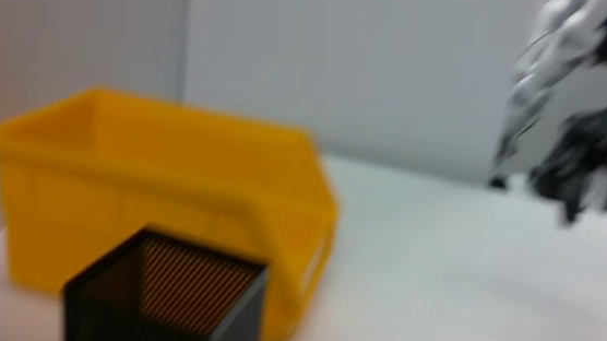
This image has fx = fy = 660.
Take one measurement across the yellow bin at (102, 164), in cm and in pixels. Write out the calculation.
Actual span ≈ 24.1 cm
Opposite edges: (1, 176), (332, 246)
Apparent span = √((332 − 1)² + (246 − 176)²) = 338 px
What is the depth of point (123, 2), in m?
0.667
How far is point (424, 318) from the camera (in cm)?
49.6
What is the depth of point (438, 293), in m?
0.533
